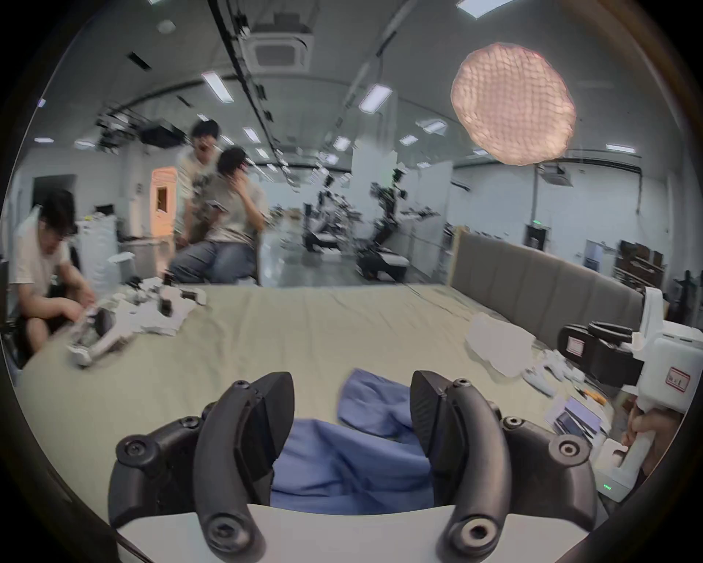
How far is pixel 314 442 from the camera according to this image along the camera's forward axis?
0.285 m

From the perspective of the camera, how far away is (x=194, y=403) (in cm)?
29.1

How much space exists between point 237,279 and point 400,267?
210.8 cm

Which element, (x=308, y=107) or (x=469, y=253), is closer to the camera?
(x=469, y=253)

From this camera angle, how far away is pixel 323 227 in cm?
423.9

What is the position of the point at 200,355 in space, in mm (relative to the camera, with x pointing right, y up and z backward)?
(-391, -191, -423)

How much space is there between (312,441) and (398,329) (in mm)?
478

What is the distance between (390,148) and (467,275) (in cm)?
585.0

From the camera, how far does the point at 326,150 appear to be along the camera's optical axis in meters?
6.553

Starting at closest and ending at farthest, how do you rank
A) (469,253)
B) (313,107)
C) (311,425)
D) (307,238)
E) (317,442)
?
(317,442), (311,425), (469,253), (307,238), (313,107)

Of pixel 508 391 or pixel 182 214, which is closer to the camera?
pixel 508 391

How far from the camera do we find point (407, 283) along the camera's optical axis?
284.5 centimetres

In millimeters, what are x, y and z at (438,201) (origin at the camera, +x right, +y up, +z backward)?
(1254, 1160, -2694)

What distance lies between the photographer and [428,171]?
2.914 metres

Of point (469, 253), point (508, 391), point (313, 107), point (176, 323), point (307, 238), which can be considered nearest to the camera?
point (508, 391)

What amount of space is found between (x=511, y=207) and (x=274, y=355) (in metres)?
7.863

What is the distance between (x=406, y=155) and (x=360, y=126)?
2.211m

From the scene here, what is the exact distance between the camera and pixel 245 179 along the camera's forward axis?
3.953 feet

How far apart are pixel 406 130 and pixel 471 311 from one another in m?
7.401

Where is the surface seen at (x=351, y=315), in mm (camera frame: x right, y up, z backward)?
(-1, -124, -756)

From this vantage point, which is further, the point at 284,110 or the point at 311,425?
the point at 284,110

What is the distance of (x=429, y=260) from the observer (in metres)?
3.029

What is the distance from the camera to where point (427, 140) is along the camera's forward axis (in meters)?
6.265
